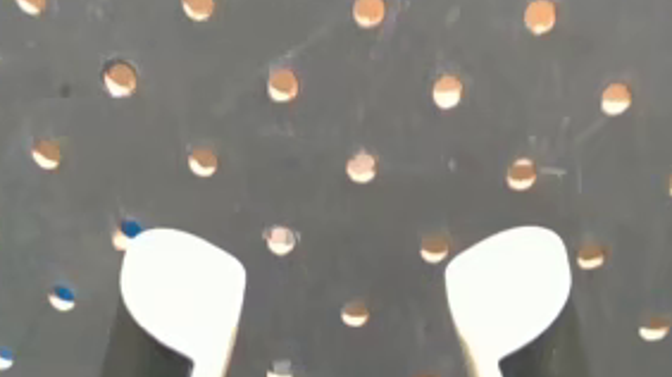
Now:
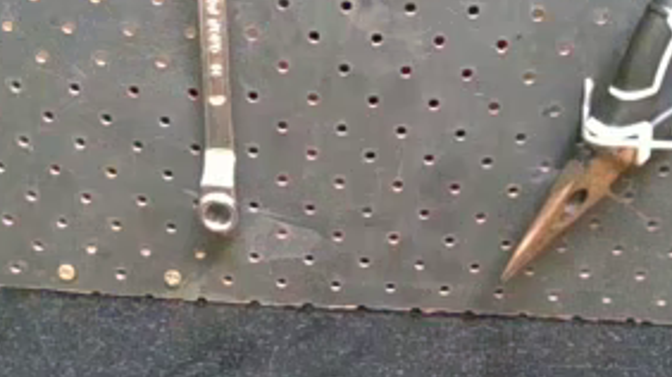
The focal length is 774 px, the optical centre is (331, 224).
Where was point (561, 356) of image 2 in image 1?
out of view
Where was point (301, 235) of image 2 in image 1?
out of view
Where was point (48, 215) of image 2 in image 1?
out of view
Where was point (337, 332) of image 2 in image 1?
out of view
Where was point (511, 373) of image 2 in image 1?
out of view
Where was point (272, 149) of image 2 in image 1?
out of view
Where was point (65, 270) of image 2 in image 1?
out of view
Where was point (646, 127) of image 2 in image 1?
out of view
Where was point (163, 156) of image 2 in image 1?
out of view
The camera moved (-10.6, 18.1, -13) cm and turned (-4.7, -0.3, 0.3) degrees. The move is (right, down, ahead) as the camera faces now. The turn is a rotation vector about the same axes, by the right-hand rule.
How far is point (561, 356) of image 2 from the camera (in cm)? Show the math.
In image 1: out of view, so can't triangulate
Estimated depth ≈ 36.5 cm
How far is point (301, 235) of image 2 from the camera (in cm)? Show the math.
In image 1: out of view, so can't triangulate
Estimated depth ≈ 37.0 cm
